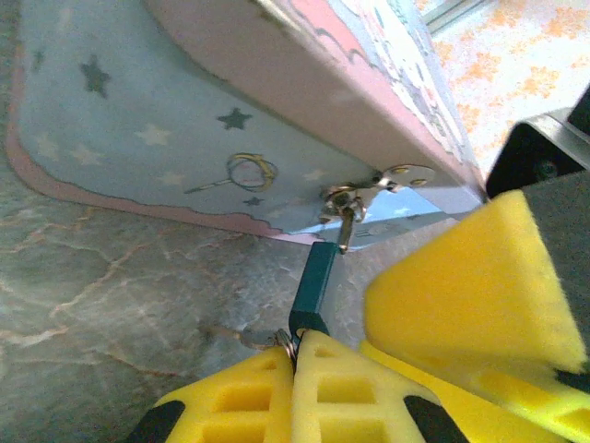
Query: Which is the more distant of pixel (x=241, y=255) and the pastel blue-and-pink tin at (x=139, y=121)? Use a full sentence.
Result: Ranking pixel (x=241, y=255) and the pastel blue-and-pink tin at (x=139, y=121) by depth, the farther comes out as pixel (x=241, y=255).
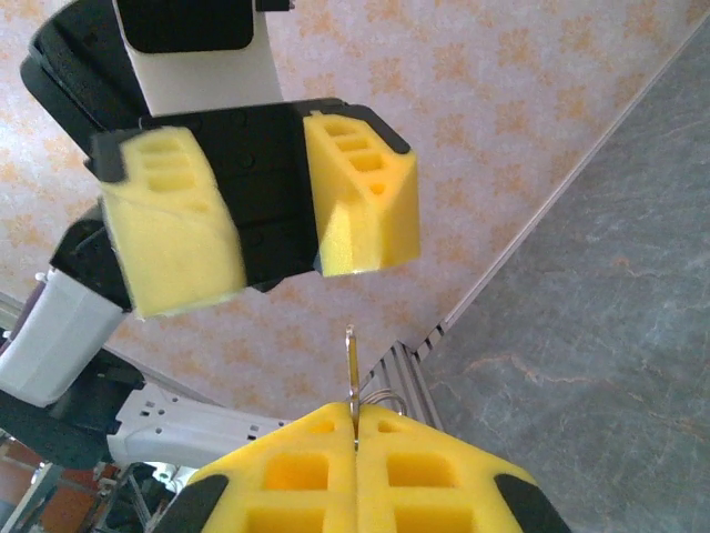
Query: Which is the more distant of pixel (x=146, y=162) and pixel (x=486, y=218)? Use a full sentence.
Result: Ranking pixel (x=146, y=162) and pixel (x=486, y=218) by depth, the farther comes out as pixel (x=486, y=218).
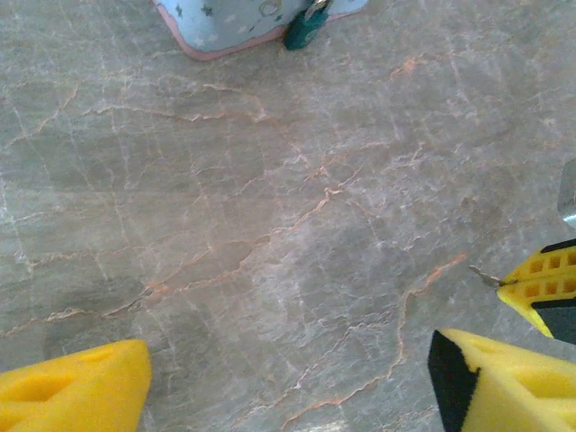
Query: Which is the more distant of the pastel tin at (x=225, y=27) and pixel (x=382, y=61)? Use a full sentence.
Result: Ranking the pastel tin at (x=225, y=27) and pixel (x=382, y=61) by depth, the farther comes out as pixel (x=382, y=61).
